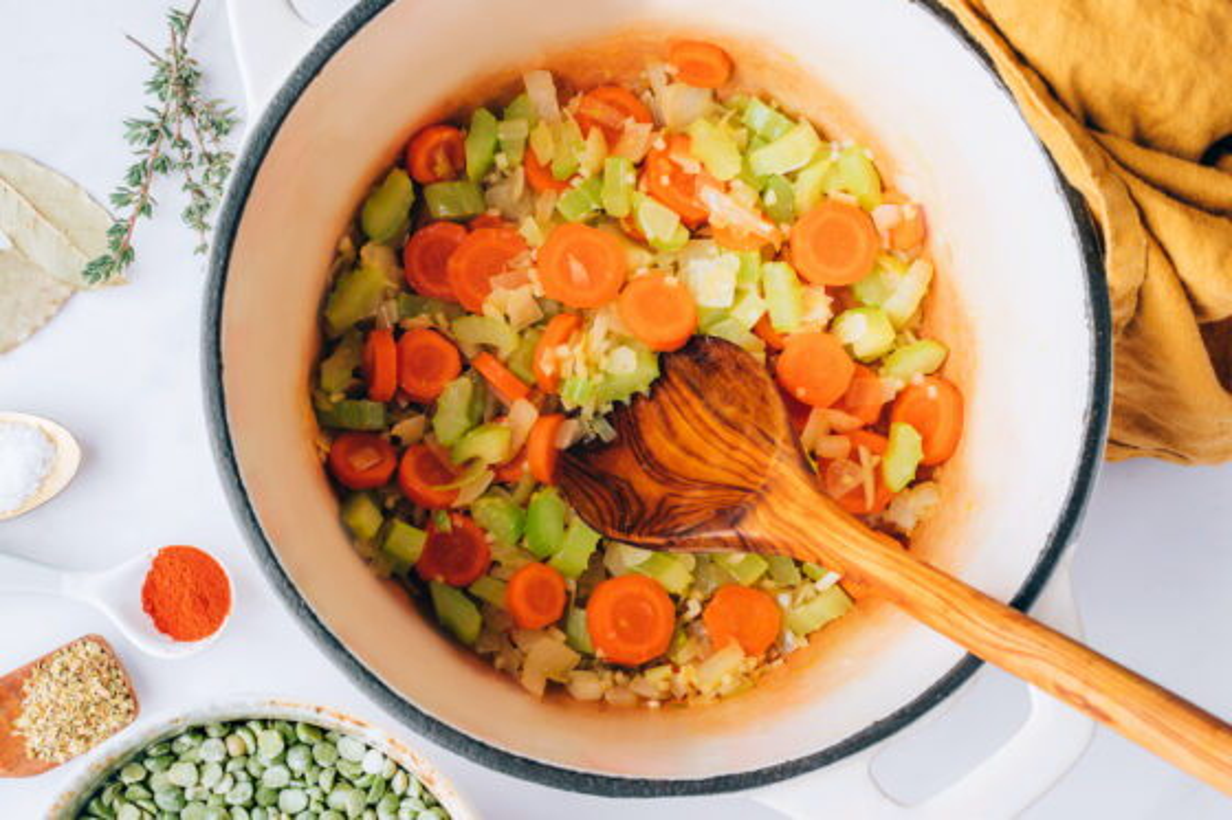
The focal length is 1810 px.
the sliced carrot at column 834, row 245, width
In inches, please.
1.0 in.
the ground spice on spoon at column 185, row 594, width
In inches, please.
1.0 in.
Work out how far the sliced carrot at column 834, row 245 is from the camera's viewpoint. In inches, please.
20.5 in.
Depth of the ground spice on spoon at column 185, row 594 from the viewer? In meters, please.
0.545 m.
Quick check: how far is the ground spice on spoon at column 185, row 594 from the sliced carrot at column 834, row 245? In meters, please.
0.220 m.
